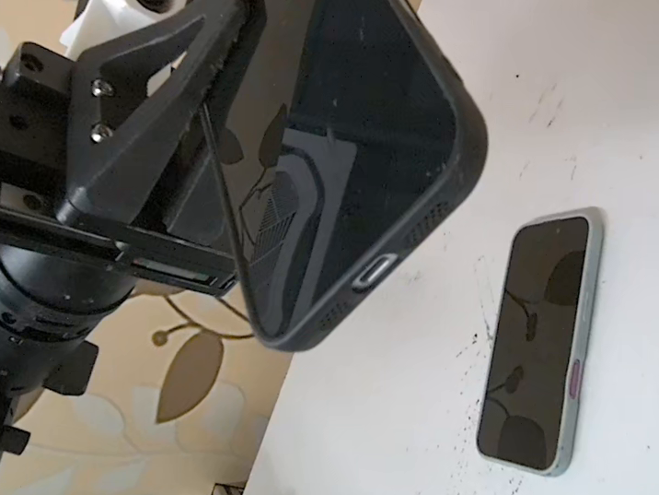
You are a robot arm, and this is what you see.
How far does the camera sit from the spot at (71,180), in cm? The depth is 21.0cm.
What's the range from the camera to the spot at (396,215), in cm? Roughly 12.7cm.
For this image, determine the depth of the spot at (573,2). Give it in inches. Maybe 18.6in.
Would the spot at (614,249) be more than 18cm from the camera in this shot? Yes
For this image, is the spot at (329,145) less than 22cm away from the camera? Yes
